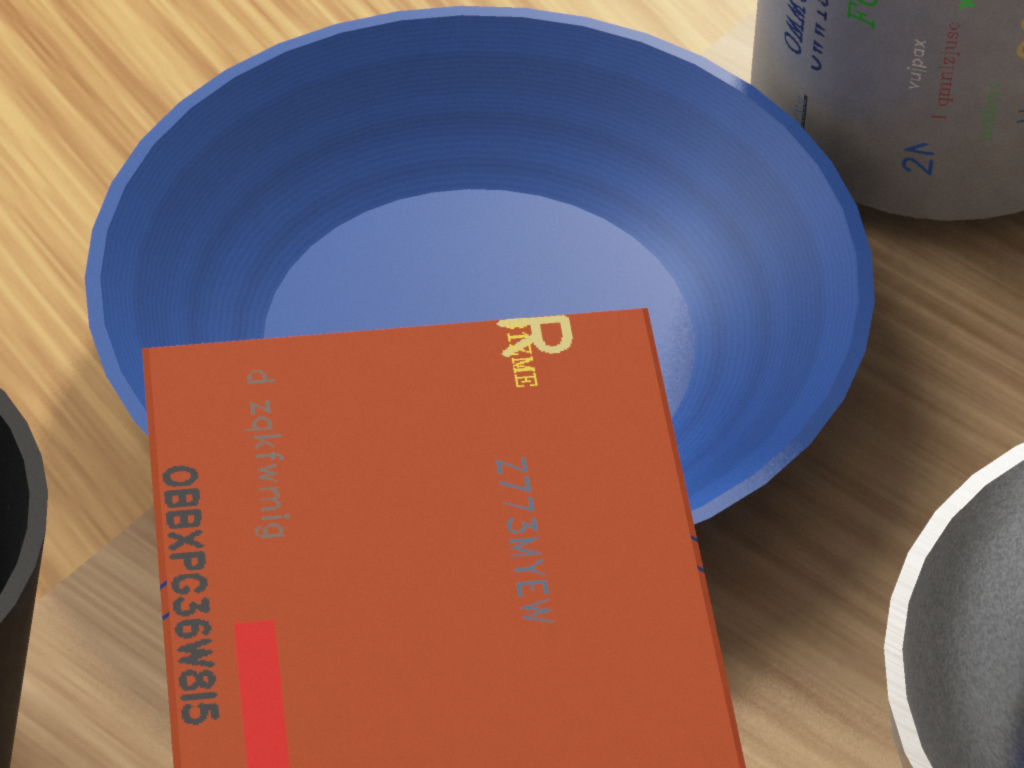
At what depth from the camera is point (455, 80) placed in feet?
2.35

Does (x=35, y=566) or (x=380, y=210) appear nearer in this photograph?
(x=35, y=566)

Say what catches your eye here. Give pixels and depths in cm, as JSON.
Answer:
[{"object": "plate", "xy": [500, 216], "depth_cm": 70.7}]

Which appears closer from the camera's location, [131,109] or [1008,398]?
[1008,398]

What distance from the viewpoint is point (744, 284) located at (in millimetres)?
686

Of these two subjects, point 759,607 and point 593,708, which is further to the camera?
point 759,607

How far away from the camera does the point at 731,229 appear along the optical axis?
694 millimetres

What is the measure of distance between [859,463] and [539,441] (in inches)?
11.42

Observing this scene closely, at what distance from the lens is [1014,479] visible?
0.61 m

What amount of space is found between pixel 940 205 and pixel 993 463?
4.31 inches

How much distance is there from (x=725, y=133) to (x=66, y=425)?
5.75 inches

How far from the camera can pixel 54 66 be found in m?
0.74

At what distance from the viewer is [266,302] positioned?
688mm

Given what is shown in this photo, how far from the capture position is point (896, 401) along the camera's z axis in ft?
2.23

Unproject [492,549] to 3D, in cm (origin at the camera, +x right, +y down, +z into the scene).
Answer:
(-0.2, 1.8, 37.4)

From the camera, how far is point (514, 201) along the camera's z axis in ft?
2.33

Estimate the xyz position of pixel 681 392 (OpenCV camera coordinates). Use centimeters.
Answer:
(3.3, 0.2, 67.4)

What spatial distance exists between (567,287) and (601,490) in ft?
1.03
